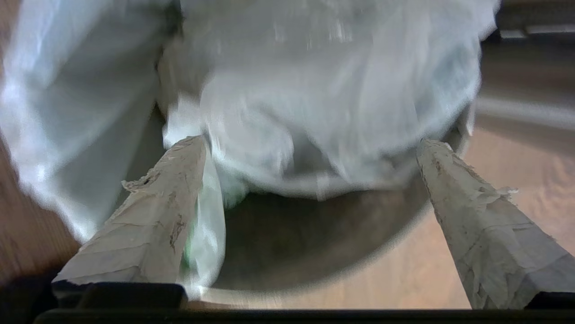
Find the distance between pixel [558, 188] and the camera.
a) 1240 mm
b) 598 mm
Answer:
b)
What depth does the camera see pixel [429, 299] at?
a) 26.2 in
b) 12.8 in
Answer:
a)
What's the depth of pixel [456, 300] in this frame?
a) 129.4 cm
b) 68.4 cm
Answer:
b)
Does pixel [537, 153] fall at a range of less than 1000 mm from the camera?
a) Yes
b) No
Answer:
a)
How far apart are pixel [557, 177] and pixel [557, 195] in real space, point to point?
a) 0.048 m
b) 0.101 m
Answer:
a)
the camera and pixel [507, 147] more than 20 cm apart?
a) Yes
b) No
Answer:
a)
